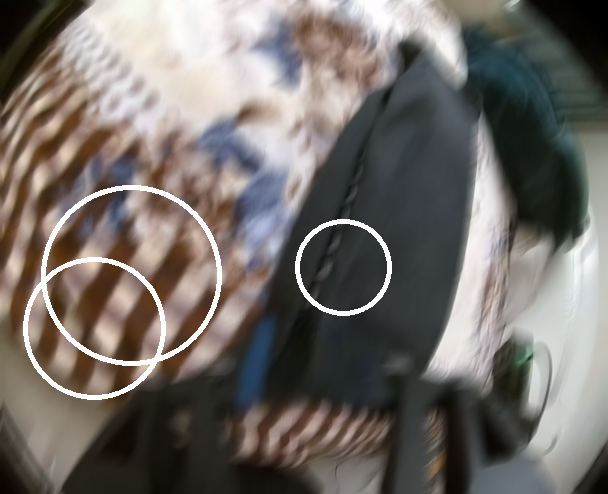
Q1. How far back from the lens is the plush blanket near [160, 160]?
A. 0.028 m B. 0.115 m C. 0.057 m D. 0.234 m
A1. B

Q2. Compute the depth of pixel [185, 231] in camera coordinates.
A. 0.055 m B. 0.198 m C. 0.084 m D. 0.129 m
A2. D

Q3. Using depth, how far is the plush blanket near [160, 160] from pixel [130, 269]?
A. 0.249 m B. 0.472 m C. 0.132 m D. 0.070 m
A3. D

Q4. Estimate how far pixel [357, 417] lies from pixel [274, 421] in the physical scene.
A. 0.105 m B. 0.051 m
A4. A

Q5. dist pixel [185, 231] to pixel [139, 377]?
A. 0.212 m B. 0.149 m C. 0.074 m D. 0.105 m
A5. D

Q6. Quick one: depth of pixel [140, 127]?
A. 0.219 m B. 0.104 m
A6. B

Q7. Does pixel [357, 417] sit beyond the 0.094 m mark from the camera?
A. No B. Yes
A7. B

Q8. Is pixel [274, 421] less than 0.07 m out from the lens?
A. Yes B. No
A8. B

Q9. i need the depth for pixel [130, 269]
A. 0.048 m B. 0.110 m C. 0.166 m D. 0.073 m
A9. B

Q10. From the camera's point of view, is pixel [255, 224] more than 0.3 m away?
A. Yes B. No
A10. B

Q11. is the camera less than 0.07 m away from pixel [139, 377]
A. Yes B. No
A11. B

